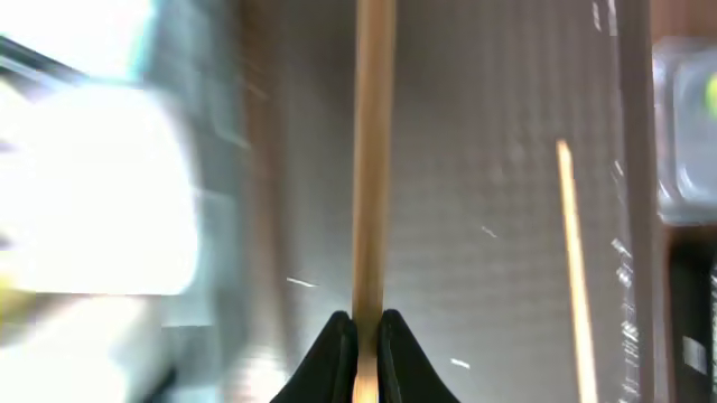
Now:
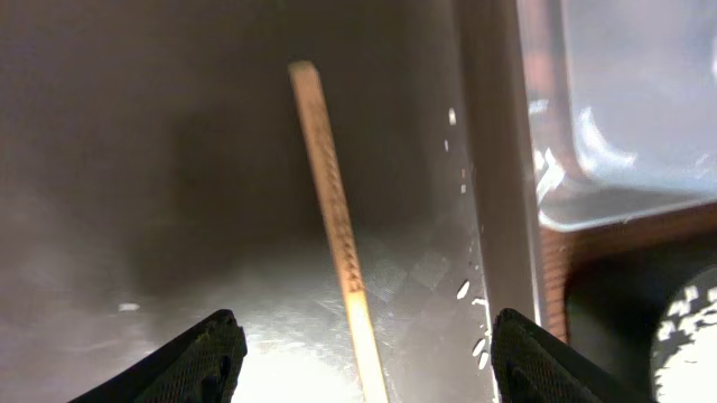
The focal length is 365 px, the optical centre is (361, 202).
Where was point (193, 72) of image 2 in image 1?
[522, 145]
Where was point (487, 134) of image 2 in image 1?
[633, 174]
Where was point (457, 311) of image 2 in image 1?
[615, 252]
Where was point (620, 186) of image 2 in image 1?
[699, 202]
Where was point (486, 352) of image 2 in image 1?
[628, 273]
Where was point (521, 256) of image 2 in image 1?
[646, 231]
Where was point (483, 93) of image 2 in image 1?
[632, 157]
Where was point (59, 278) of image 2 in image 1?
[470, 217]
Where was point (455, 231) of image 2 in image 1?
[616, 215]
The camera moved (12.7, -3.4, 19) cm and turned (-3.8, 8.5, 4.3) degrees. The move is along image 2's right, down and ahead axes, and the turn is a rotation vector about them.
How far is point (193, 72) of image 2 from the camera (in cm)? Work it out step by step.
In image 1: (522, 145)
Lens distortion: small
Corrected for the turn = (522, 145) rotated by (3.8, -8.5, -4.3) degrees = (457, 114)
Parallax in x = 457 − 193 = 264 px
Pixels from centre = 457 − 361 = 96 px
Depth = (focal length × move right − pixels from centre × move ahead) / parallax = (365 × 12.7 − 96 × 19) / 264 = (4635.5 − 1824) / 264 = 2811.5 / 264 = 10.6 cm
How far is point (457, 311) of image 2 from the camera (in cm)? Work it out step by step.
In image 1: (615, 252)
Lens distortion: small
Corrected for the turn = (615, 252) rotated by (3.8, -8.5, -4.3) degrees = (543, 209)
Parallax in y = 209 − 311 = -102 px
Pixels from centre = 209 − 202 = 7 px
Depth = (focal length × move down − pixels from centre × move ahead) / parallax = (365 × (-3.4) − 7 × 19) / (-102) = (-1241 − 133) / (-102) = -1374 / (-102) = 13.5 cm
